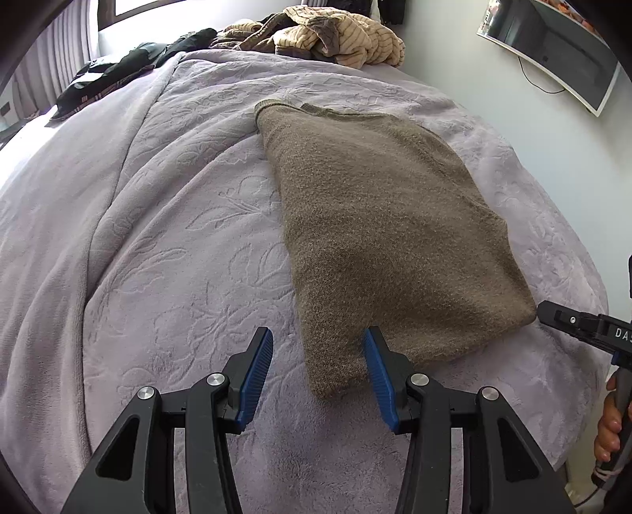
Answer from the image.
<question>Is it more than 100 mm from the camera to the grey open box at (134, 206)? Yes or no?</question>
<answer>not in the image</answer>
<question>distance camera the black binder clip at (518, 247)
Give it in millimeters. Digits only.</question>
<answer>black binder clip not visible</answer>
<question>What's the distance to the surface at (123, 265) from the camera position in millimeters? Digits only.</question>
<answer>145</answer>
